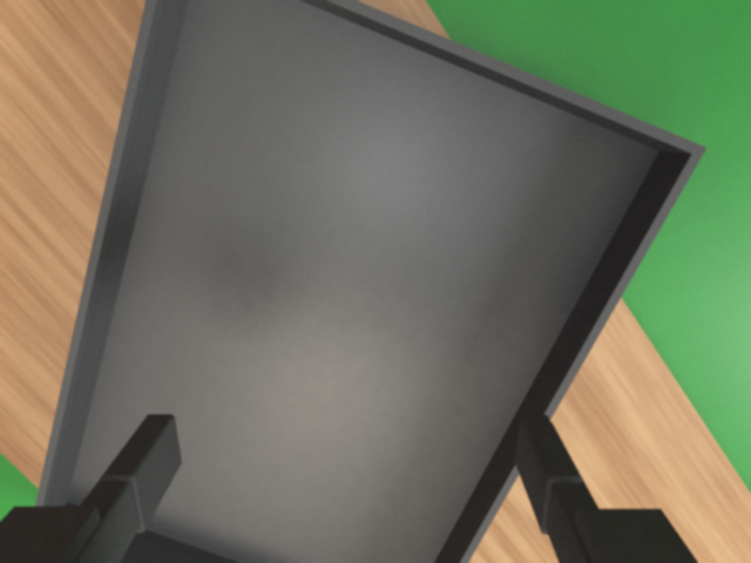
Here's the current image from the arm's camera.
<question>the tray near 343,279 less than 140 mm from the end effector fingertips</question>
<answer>yes</answer>
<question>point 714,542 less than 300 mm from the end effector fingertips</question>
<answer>yes</answer>
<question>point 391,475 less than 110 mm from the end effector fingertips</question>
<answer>yes</answer>
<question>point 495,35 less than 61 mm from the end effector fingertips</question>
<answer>no</answer>
